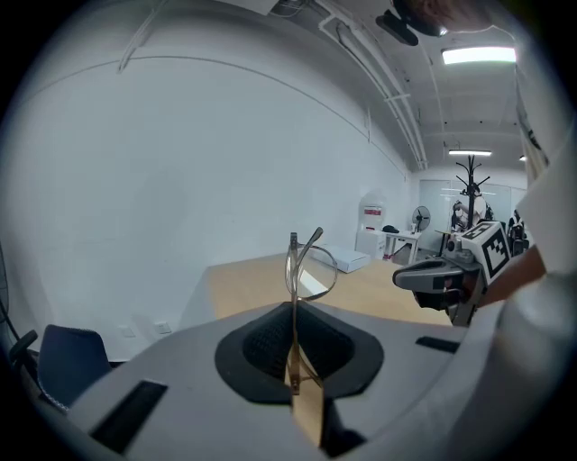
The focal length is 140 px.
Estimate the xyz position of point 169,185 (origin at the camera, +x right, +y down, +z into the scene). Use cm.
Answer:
(-61.2, -23.2, 53.3)

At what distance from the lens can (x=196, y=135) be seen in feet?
1.820

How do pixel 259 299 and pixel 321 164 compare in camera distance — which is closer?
pixel 259 299

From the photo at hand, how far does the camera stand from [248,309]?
0.406m

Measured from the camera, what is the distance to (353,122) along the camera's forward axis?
4.255 ft

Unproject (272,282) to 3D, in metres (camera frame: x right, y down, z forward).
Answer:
(-0.079, 0.230, 0.590)

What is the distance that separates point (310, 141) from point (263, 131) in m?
0.417

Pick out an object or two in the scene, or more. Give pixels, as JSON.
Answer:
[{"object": "glasses", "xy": [307, 262]}]

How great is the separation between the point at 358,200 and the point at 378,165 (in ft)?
2.830

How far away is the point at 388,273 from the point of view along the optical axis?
63.7cm

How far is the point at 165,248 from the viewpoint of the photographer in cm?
56.3

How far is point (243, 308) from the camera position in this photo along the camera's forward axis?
0.410 meters

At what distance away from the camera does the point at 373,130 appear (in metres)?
1.601

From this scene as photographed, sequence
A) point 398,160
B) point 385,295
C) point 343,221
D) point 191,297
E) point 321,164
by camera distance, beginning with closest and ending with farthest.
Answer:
1. point 385,295
2. point 191,297
3. point 321,164
4. point 343,221
5. point 398,160

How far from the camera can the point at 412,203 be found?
355.6cm

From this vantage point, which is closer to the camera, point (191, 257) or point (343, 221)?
point (191, 257)

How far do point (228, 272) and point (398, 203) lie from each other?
3.444 m

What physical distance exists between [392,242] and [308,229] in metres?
2.487
